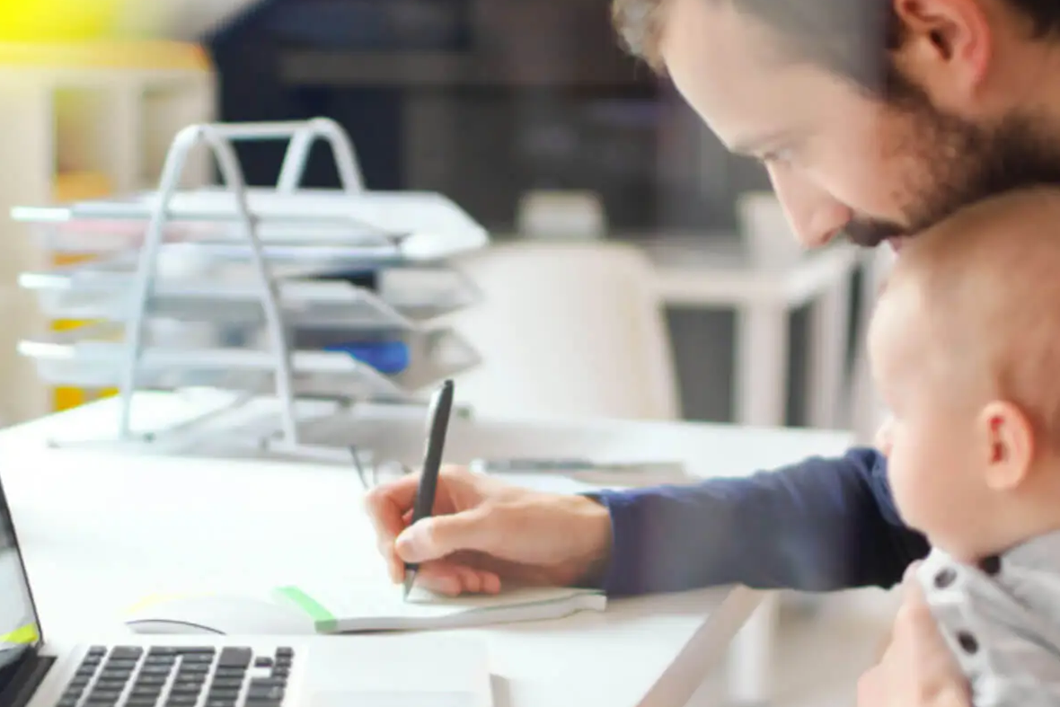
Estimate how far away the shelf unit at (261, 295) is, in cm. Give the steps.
Edge pixels: (21, 283), (474, 286)
Actual size ≈ 33.2 cm
Size in the image = √((474 − 21)² + (286 − 283)²) = 453 px
Focal length ≈ 1290 px
Distance = focal length × actual size ÷ size in the image = 1290 × 33.2 ÷ 453 = 94.5 cm
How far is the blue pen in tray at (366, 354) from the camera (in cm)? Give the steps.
Edge pixels: (326, 350), (409, 350)
Actual size ≈ 6.2 cm
Size in the image = 409 − 326 = 83 px
Distance = focal length × actual size ÷ size in the image = 1290 × 6.2 ÷ 83 = 96.4 cm
